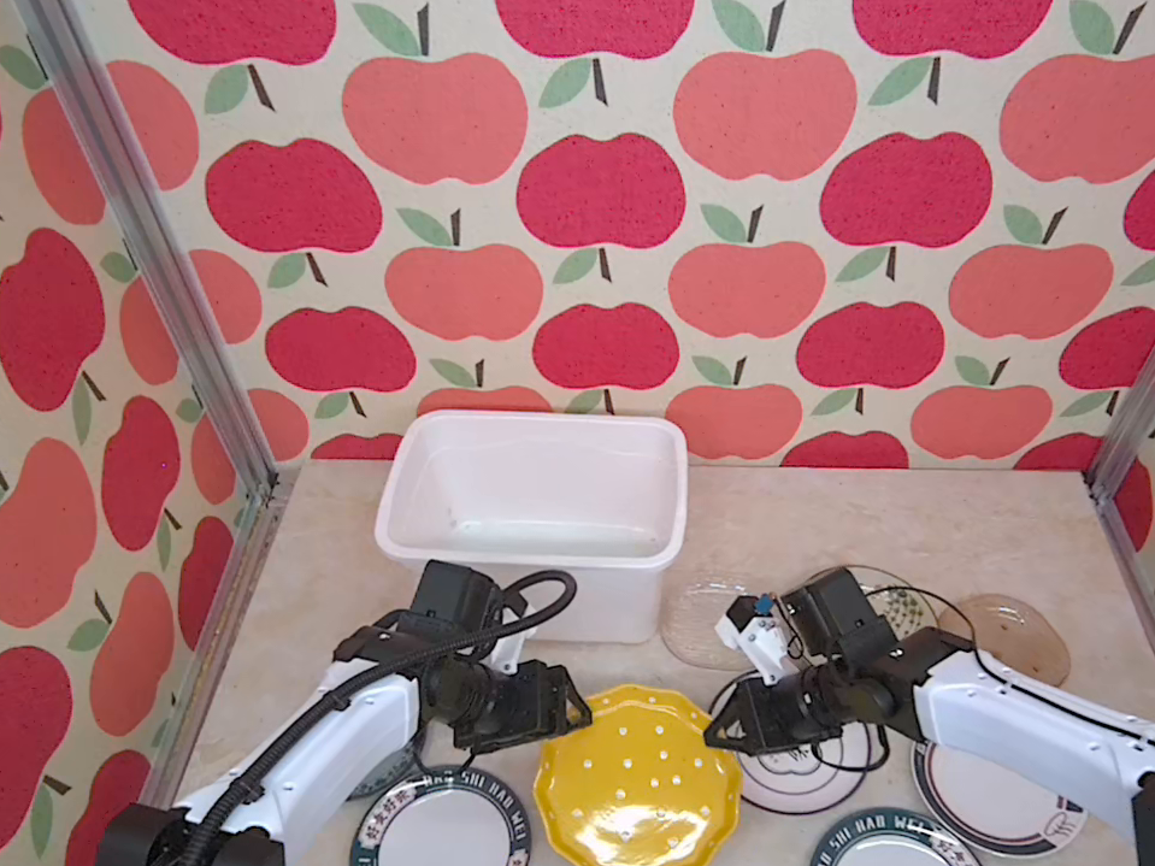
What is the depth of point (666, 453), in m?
1.04
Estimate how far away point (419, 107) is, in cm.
90.1
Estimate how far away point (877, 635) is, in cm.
72.2
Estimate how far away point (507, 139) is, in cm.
93.0
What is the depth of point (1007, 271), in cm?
104.3
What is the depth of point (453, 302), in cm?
107.1
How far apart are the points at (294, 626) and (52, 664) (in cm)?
28.0
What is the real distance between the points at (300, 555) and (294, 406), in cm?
20.4
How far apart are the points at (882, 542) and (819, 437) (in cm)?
17.7
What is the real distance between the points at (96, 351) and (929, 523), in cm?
99.9
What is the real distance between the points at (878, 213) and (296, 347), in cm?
72.3
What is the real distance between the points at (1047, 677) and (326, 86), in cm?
100.3
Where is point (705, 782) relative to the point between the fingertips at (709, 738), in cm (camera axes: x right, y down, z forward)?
-0.7, 3.7, -2.4
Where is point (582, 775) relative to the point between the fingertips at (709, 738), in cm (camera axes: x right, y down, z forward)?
-12.4, 2.9, -2.7
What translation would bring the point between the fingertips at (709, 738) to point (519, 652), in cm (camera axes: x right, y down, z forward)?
-18.0, -9.2, -6.0
